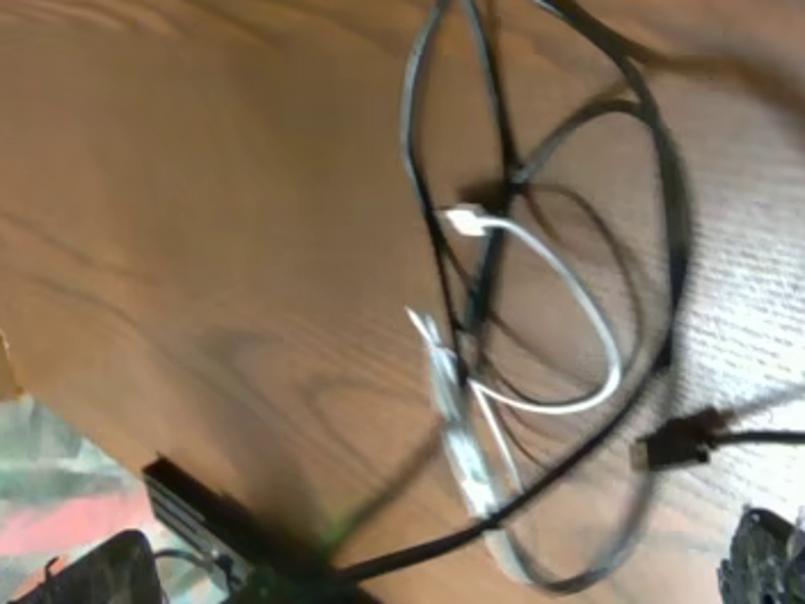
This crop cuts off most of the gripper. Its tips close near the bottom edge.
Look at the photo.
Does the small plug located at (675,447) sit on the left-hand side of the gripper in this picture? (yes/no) no
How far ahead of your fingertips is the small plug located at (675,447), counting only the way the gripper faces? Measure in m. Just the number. 0.18
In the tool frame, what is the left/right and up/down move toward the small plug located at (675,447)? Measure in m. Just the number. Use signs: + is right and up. [0.10, -0.10]
